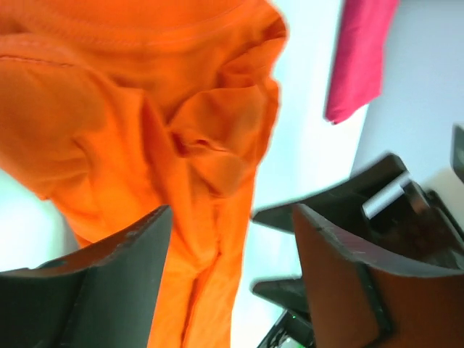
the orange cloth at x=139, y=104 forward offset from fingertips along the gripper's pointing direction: 6.3 centimetres
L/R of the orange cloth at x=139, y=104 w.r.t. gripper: left
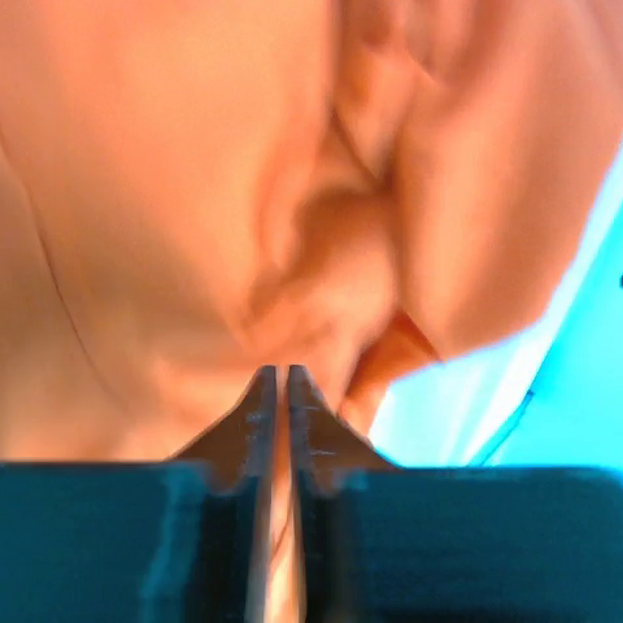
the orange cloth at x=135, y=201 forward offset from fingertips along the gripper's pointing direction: 1.3 centimetres
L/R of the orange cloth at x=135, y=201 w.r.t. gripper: left
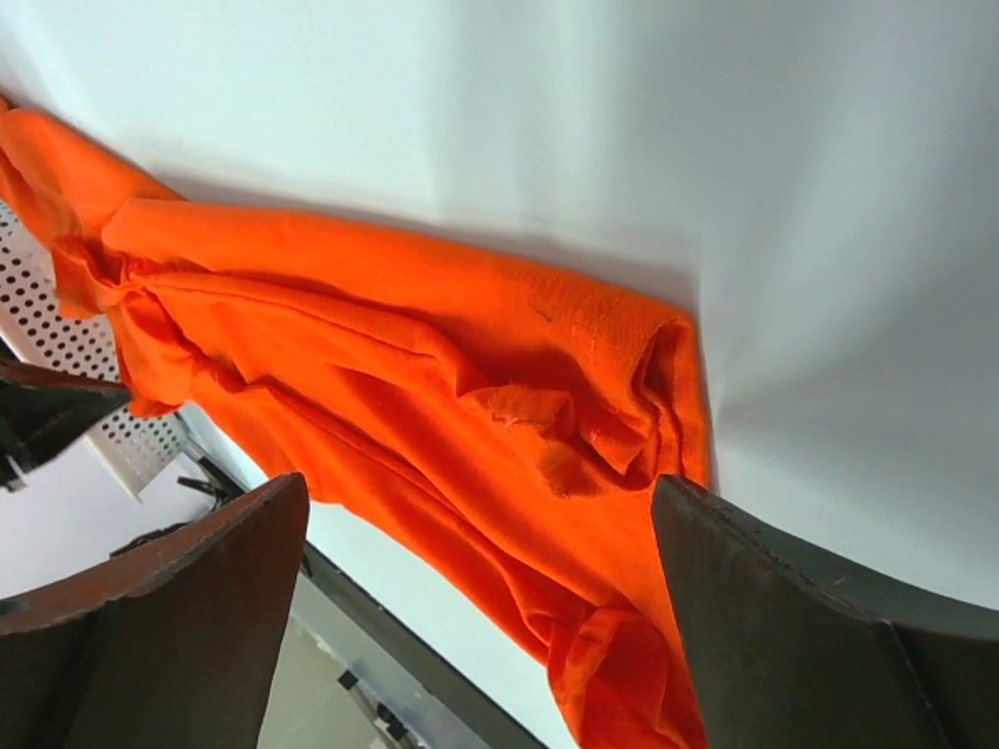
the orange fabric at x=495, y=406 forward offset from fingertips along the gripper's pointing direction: 3.9 centimetres
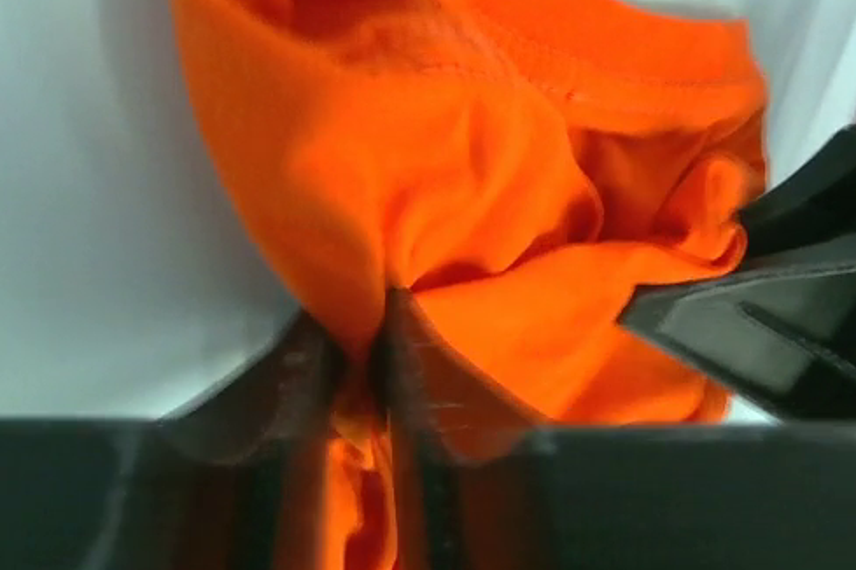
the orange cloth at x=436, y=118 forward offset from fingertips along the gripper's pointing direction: 1.4 centimetres
